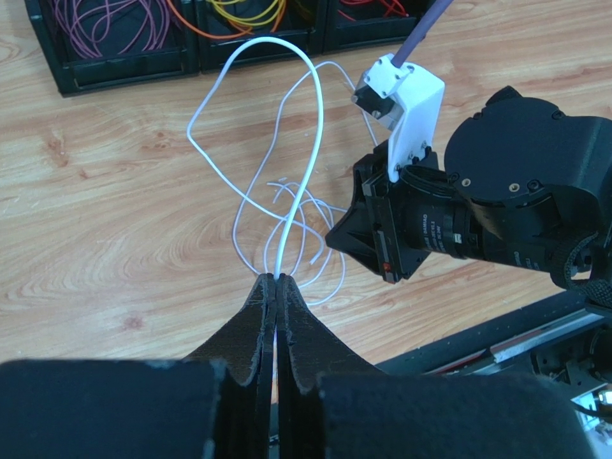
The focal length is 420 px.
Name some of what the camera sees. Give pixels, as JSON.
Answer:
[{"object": "white cables", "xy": [293, 215]}]

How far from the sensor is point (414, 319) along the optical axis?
1.499 feet

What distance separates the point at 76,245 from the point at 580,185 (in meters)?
0.366

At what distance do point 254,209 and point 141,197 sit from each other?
107mm

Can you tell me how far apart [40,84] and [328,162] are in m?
0.280

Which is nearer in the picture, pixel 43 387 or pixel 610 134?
pixel 43 387

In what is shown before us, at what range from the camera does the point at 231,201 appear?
0.402 metres

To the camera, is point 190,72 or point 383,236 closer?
point 383,236

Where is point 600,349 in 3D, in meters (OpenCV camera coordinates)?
(0.342, 0.139, 0.499)

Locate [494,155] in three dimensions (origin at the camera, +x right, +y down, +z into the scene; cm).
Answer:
(8.8, -3.5, 20.0)

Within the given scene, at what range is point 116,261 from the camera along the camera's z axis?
365mm

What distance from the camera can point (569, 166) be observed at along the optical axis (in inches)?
7.07

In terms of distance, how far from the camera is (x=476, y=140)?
20.8 centimetres

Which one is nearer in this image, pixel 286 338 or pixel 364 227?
pixel 286 338

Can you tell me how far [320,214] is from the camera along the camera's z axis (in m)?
0.430

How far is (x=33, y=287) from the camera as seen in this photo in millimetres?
342

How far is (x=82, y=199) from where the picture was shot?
1.178ft

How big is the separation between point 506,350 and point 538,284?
0.090m
